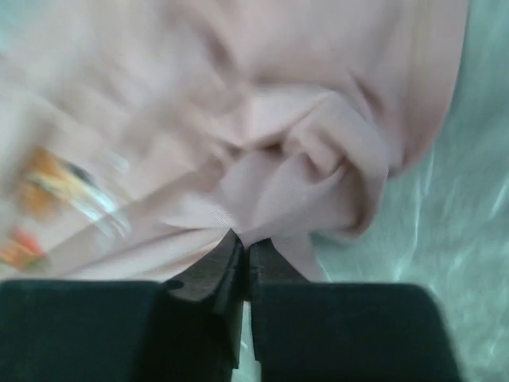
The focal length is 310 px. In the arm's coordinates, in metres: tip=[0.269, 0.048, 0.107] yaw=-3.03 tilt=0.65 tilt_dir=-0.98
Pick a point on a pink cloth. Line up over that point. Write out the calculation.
Pink cloth: at (262, 118)
Where the gripper would land: (296, 178)
Offset right in the image ≈ -0.023 m
Offset up in the image ≈ 0.044 m
Image right, in the arm's axes = (cos(yaw), sin(yaw)) = (cos(-3.03), sin(-3.03)) = (-0.994, -0.111)
Image up, in the arm's axes = (-sin(yaw), cos(yaw)) = (0.111, -0.994)
Move = offset right · image right + offset up · image up = -0.023 · (-0.994, -0.111) + 0.044 · (0.111, -0.994) = (0.028, -0.041) m
New position = tip + move = (0.269, 0.048) + (0.028, -0.041) = (0.297, 0.007) m
Length of the move = √(0.028² + (-0.041)²) = 0.050 m
Lined up already (within 0.02 m)? 0.050 ≥ 0.02, so no
